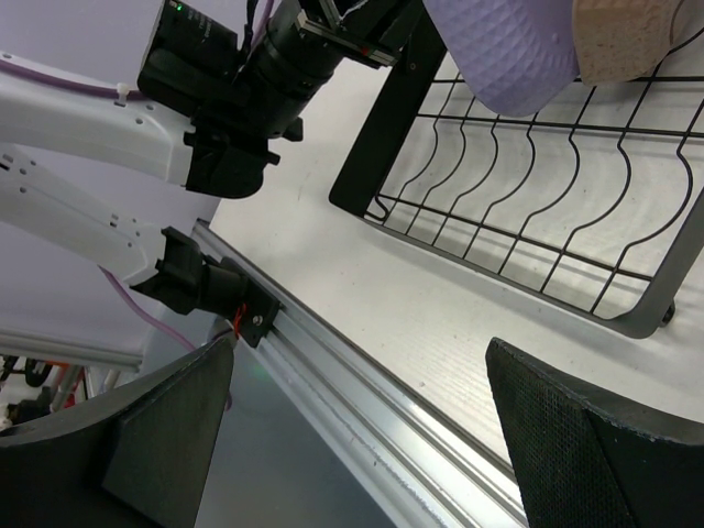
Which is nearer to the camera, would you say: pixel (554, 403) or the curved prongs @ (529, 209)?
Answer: pixel (554, 403)
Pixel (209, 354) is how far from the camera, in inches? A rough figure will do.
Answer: 5 in
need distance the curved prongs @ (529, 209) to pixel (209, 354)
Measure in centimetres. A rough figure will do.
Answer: 28 cm
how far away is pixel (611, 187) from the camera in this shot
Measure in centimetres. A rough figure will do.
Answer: 29 cm
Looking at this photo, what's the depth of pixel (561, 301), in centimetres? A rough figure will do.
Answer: 29 cm
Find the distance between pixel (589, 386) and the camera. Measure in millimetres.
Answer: 94 mm
